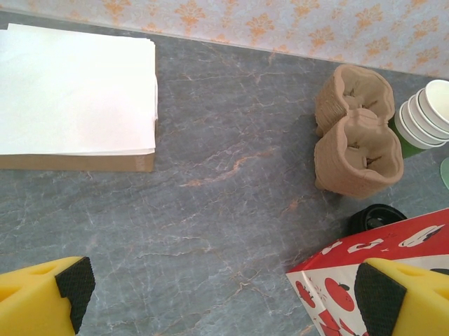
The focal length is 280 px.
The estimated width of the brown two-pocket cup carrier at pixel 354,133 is 12 cm.
